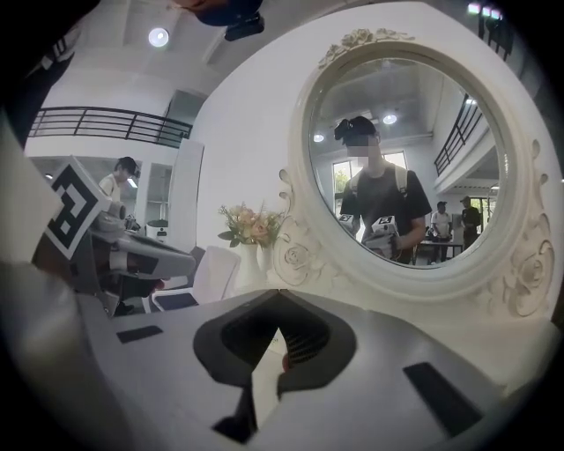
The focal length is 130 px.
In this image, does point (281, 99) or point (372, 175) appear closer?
point (372, 175)

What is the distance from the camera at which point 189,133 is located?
2.536 meters

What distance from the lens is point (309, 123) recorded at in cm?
30.7

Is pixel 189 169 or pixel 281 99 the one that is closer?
pixel 281 99

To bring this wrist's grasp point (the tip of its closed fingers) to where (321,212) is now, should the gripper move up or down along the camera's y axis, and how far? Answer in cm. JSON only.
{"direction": "up", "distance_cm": 7.6}

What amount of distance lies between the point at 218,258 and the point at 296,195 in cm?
61.4

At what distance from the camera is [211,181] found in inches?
33.34

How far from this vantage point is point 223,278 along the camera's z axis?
0.547 m

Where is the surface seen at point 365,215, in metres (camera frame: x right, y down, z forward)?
(0.164, -0.017, 0.237)

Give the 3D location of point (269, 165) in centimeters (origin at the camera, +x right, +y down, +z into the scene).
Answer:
(-4.0, -18.8, 40.3)

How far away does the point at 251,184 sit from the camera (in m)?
0.478

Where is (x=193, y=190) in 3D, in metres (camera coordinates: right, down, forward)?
(-0.865, -0.324, 1.142)

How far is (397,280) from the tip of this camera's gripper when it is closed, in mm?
207

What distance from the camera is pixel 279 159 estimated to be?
1.209 feet

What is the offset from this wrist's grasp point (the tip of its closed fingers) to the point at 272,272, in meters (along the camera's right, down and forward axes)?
(-0.020, 0.092, 0.273)

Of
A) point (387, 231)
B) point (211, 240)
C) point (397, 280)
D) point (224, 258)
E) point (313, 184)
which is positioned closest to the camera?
point (397, 280)

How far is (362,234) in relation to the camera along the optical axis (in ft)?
0.783

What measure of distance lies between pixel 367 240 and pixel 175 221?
1.392 metres

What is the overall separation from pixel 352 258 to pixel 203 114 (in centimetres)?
274.0

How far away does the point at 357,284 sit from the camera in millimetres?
222

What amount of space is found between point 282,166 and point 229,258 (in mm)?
482

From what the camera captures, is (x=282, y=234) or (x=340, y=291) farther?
(x=282, y=234)

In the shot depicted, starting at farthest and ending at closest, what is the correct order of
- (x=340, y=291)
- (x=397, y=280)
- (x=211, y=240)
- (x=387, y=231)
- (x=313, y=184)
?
(x=211, y=240)
(x=313, y=184)
(x=340, y=291)
(x=387, y=231)
(x=397, y=280)

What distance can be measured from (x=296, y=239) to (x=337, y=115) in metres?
0.337

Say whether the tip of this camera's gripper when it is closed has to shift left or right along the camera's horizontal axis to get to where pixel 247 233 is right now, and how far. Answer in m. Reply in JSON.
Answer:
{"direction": "left", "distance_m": 0.092}

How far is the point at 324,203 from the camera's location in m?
0.278

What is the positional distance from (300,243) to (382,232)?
17.9 cm
